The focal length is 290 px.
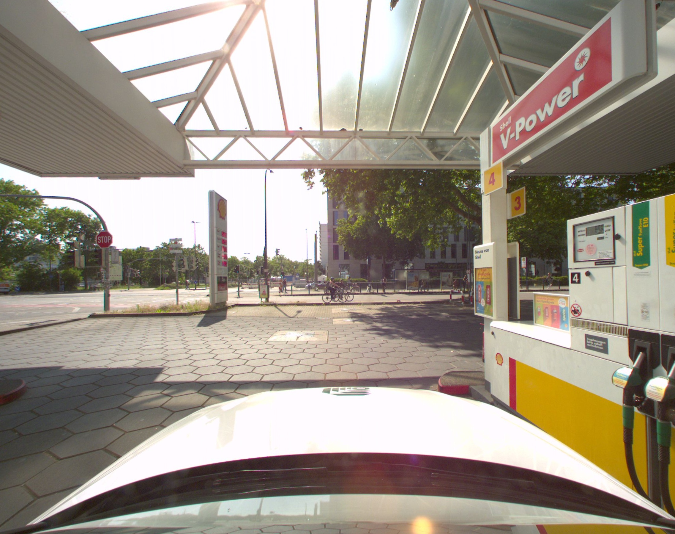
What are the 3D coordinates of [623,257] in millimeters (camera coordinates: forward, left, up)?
(1680, -1690, 56)

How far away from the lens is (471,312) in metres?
3.75

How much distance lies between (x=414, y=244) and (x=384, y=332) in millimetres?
51445

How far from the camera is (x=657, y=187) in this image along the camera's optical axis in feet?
43.5

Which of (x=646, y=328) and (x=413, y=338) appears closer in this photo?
(x=646, y=328)

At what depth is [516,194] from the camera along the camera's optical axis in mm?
3329

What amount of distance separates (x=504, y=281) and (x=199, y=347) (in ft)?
20.1

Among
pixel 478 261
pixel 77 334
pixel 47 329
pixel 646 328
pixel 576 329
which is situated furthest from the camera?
pixel 47 329

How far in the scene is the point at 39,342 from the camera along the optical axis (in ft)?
24.9

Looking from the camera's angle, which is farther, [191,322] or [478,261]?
[191,322]

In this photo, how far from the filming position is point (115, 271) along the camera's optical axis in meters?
63.1

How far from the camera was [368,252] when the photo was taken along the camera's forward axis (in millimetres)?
56456

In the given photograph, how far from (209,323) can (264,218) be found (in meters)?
11.3

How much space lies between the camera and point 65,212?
54.5 meters

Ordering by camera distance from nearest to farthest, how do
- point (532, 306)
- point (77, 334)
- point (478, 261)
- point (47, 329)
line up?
1. point (532, 306)
2. point (478, 261)
3. point (77, 334)
4. point (47, 329)

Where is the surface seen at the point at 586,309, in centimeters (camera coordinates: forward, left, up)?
(194, -170, -29)

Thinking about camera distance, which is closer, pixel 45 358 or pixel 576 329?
pixel 576 329

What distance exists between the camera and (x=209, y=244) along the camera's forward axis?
15071 mm

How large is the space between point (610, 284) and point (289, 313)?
1202 centimetres

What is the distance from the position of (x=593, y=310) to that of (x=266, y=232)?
19.4 meters

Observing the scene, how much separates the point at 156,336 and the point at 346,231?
151ft

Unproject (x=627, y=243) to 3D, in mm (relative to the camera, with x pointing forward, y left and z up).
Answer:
(1684, -1711, 136)

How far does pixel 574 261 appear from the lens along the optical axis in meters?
2.03
